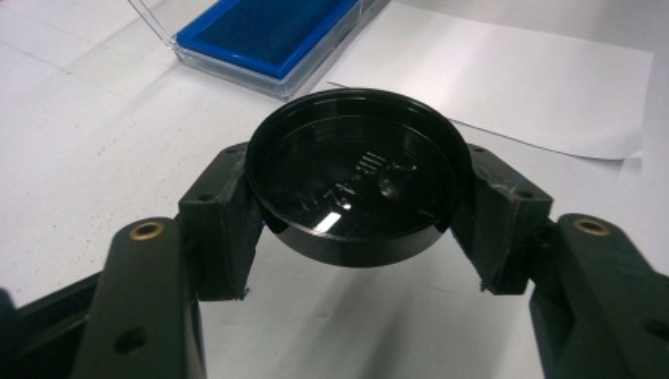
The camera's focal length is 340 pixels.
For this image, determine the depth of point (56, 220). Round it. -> 16 cm.
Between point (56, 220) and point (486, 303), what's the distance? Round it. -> 19 cm.
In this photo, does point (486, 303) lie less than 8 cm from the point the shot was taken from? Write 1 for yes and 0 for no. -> 0
